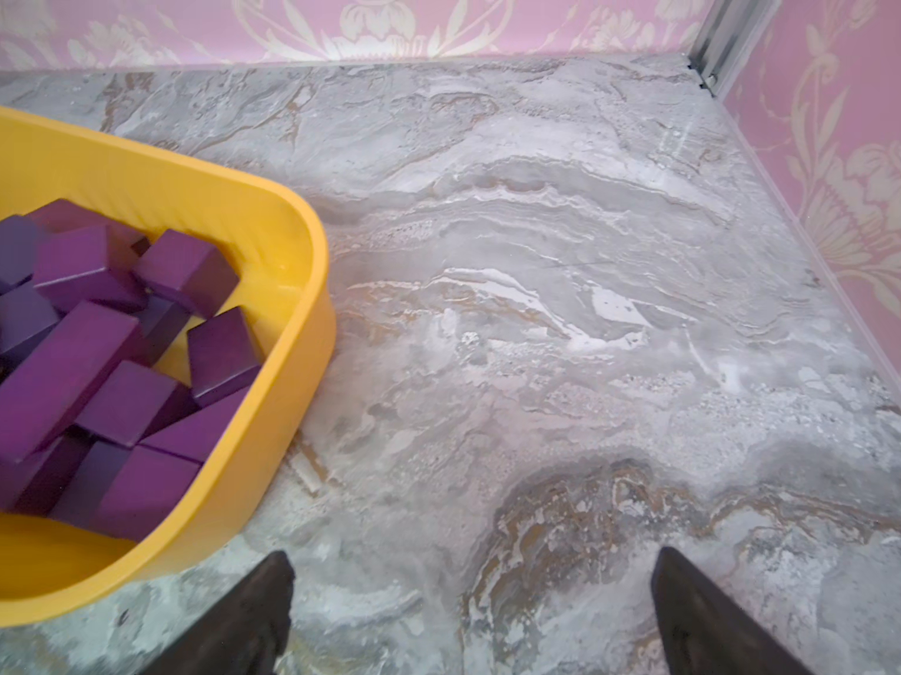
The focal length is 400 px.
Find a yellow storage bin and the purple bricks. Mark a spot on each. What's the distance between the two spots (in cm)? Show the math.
Yellow storage bin: at (279, 380), depth ≈ 14.5 cm
Purple bricks: at (85, 367), depth ≈ 16.8 cm
Gap in the image plane ≈ 9.3 cm
Depth gap = 16.8 − 14.5 = 2.3 cm
Total distance = √(gap in the image plane² + depth gap²) = √(9.3² + 2.3²) = 9.6 cm
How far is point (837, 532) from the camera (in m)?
0.185
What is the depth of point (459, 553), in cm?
17.5
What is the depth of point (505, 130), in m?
0.307
